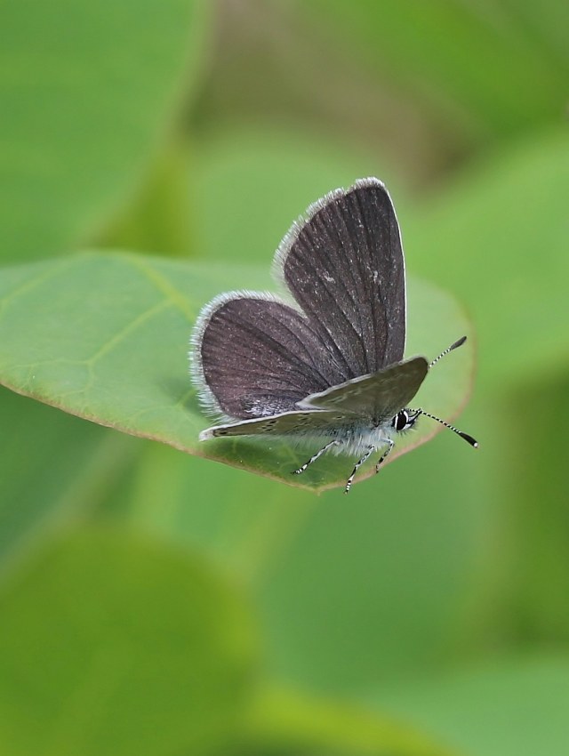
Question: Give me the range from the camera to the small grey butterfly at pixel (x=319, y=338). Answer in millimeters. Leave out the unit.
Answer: 92

